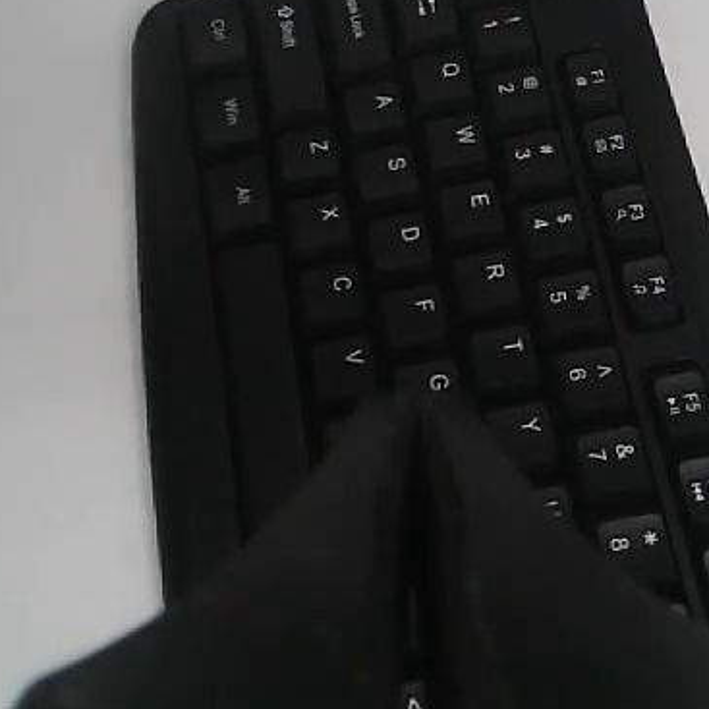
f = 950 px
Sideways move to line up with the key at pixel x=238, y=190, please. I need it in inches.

1.7 inches to the left

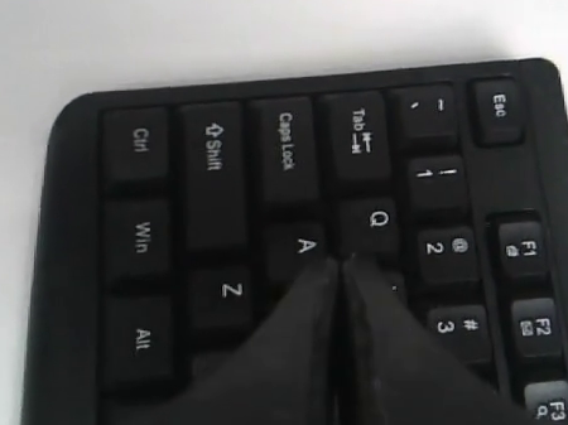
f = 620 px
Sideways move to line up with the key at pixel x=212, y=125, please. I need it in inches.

1.3 inches to the left

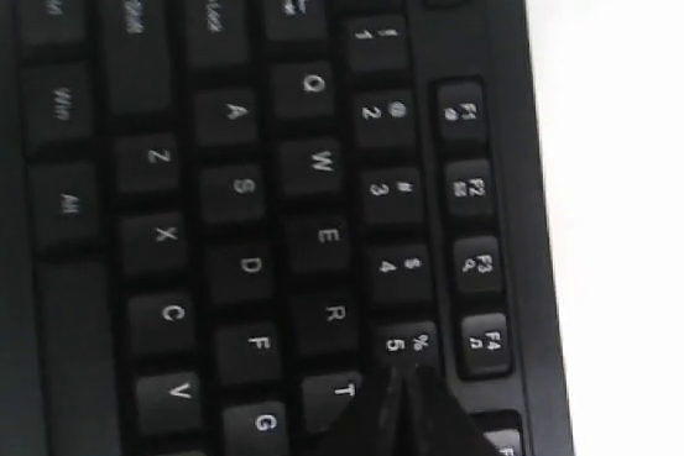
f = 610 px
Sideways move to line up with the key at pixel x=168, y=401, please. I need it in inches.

2.1 inches to the left

